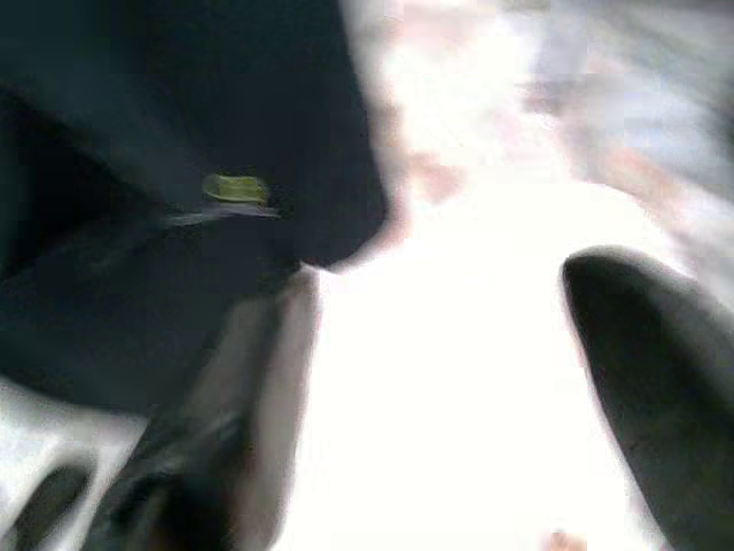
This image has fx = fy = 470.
Prompt: Camera-to-point at (x=673, y=319) range in m? Reply in plain English.
Response: The distance from the camera to the point at (x=673, y=319) is 0.071 meters.

Prompt: Say the depth of the point at (x=643, y=403). Answer in m. Reply in plain English.
Response: The distance between the lens and the point at (x=643, y=403) is 0.072 meters.

Prompt: How far into the scene is the point at (x=596, y=180), counting from the camera in m? Reply in plain English.
Response: Looking through the camera, the point at (x=596, y=180) is about 0.965 meters away.

Prompt: Which one is deeper in the image, the point at (x=274, y=334) or the point at (x=452, y=125)? Reply in plain English.
Response: When the point at (x=452, y=125) and the point at (x=274, y=334) are compared by camera distance, the farther is the point at (x=452, y=125).

Prompt: The point at (x=607, y=261) — depth in m? Reply in plain English.
Response: The point at (x=607, y=261) appears at a camera distance of 0.098 meters.

